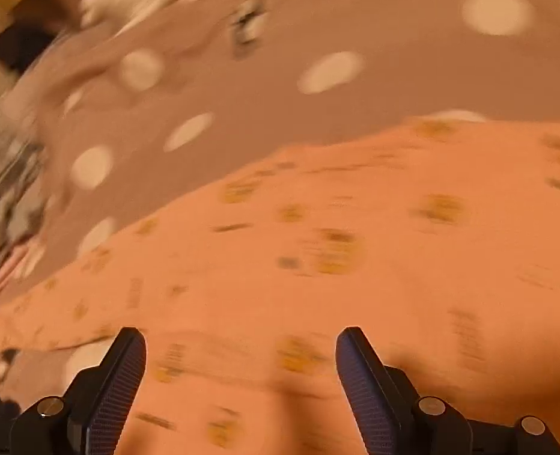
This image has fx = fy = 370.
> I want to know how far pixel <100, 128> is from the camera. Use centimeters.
48.4 centimeters.
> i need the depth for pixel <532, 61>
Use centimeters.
22.6 centimeters.
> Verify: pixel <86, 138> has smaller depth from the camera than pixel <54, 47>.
Yes.
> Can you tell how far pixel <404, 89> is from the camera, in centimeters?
28.4 centimeters.
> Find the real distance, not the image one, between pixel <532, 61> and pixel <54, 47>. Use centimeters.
113.2 centimeters.
